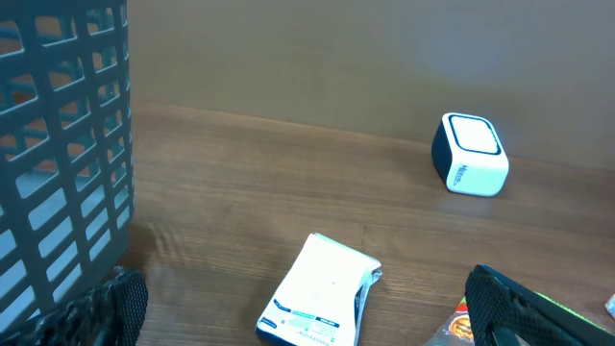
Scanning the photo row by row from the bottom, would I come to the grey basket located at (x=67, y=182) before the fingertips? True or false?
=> false
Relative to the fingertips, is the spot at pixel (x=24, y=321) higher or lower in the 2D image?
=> lower
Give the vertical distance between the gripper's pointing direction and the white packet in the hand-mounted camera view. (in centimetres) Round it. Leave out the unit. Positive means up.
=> -14
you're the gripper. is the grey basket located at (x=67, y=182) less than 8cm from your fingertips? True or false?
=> false
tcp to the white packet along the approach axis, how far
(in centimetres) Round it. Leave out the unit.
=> 10
